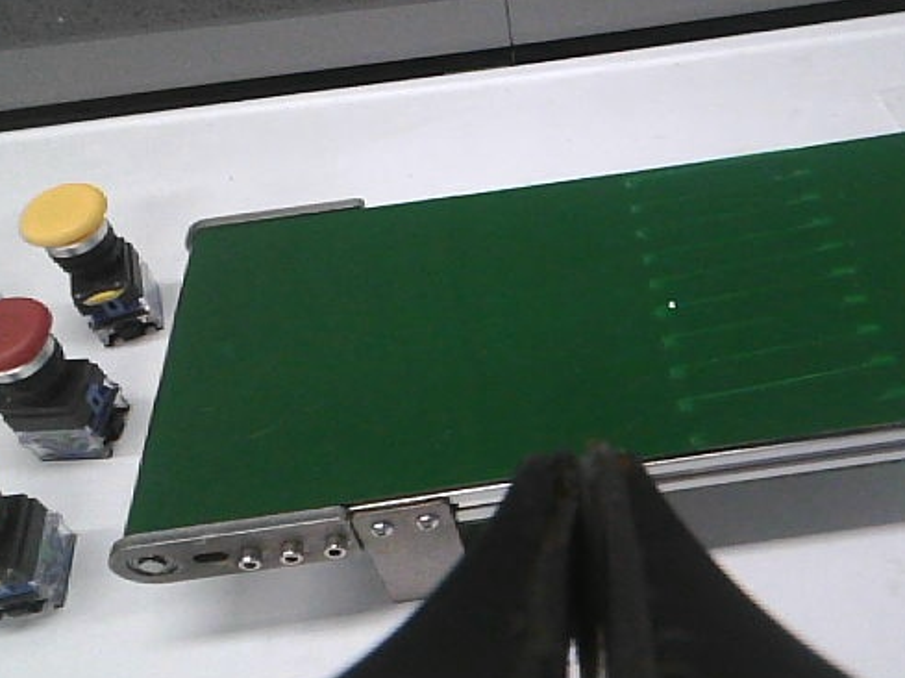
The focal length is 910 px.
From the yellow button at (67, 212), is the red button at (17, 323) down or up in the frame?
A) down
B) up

A

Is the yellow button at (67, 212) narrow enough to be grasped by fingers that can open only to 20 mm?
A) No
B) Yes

A

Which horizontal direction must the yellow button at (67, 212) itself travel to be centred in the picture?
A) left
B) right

B

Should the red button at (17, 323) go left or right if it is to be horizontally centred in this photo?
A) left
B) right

B

